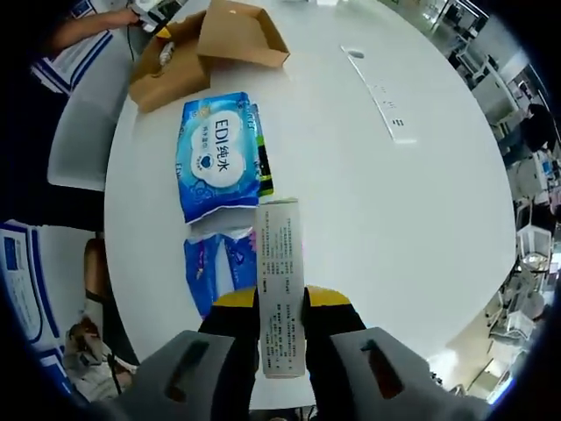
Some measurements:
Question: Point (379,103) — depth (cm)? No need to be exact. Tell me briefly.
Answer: Relative to the camera, point (379,103) sits at a depth of 27 centimetres.

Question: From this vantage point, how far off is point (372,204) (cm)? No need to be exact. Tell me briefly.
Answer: Point (372,204) lies at roughly 24 centimetres from the camera.

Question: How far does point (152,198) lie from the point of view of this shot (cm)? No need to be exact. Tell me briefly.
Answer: Point (152,198) appears at a camera distance of 25 centimetres.

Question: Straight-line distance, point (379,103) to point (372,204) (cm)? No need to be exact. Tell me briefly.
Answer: The direct distance between point (379,103) and point (372,204) works out to 20 centimetres.

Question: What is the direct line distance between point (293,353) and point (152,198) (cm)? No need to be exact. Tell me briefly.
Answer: The straight-line distance between point (293,353) and point (152,198) is 29 centimetres.

